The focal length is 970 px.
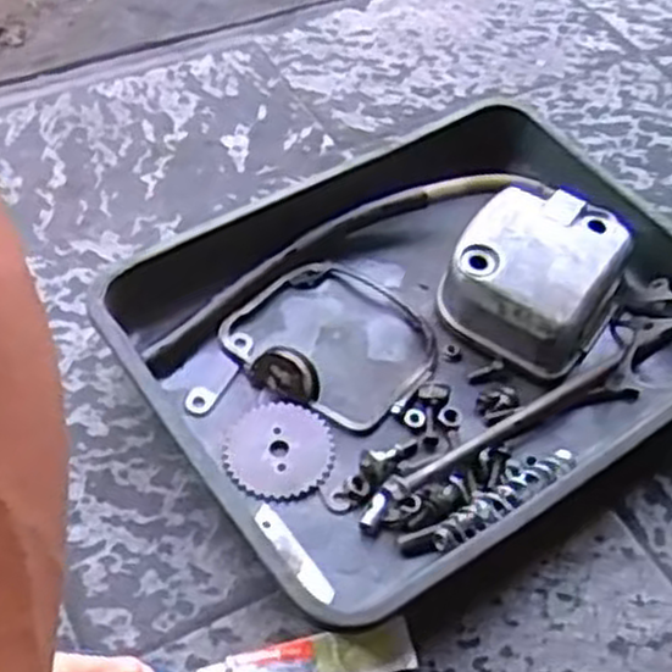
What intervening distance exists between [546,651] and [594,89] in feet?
1.586

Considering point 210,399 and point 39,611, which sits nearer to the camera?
point 39,611

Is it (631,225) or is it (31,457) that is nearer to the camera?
(31,457)

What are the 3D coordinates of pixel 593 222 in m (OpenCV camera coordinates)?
(0.167, -0.074, 0.631)

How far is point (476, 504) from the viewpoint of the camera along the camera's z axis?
54.4cm

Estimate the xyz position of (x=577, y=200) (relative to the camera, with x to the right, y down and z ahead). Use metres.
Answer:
(0.159, -0.089, 0.639)

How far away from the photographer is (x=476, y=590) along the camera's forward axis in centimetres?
53.4

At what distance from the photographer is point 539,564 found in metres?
0.544

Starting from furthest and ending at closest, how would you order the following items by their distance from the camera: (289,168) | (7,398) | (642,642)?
1. (289,168)
2. (642,642)
3. (7,398)

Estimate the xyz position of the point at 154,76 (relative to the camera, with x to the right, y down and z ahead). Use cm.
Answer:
(-14.9, -21.3, 79.8)

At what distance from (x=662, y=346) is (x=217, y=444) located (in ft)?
0.962

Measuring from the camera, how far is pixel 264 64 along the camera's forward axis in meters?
0.812

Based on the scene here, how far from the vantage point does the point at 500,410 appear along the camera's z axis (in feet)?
1.954

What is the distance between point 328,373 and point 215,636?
177mm

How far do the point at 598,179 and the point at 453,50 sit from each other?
226 millimetres

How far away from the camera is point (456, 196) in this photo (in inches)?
26.66

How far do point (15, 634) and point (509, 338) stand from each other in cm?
39.5

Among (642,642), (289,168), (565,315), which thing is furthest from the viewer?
(289,168)

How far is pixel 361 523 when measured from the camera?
54.6 centimetres

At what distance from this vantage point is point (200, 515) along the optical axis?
21.72 inches

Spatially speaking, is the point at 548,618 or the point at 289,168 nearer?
the point at 548,618

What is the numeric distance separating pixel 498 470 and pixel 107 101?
0.434 metres

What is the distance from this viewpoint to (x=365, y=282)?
0.656 meters
